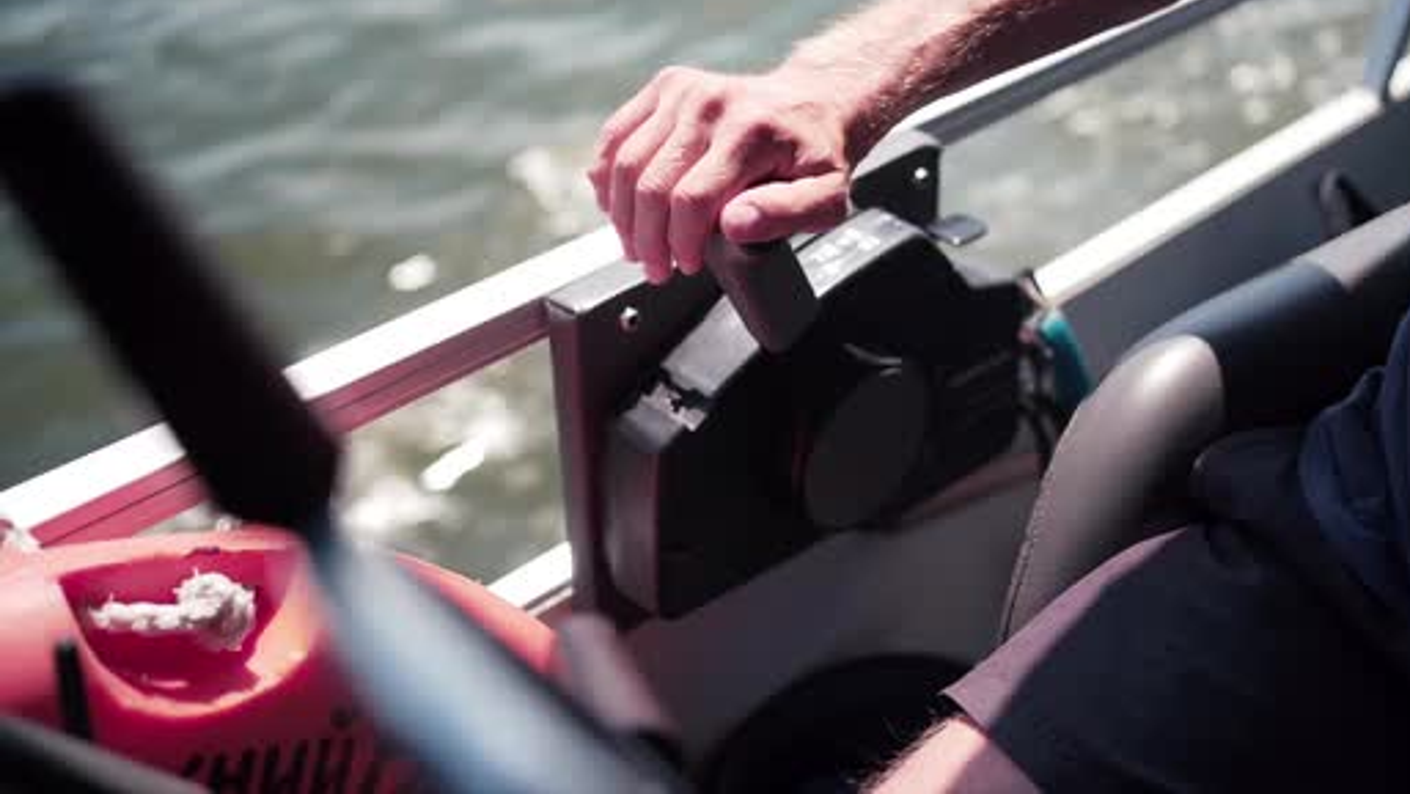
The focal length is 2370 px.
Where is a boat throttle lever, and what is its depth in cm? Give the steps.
Location: (765, 289)
Edge pixels: (718, 234), (801, 336)
Apparent size = sqrt((801 - 718)^2 + (336 - 234)^2) = 132 px
Physical size: about 5.3 cm
Distance = focal length * physical size / apparent size = 2370 * 5.3 / 132 = 95.2 cm
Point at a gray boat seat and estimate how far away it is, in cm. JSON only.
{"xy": [1218, 391], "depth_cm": 106.4}
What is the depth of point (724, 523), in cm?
111.6
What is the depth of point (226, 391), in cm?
58.0
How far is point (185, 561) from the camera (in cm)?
89.9
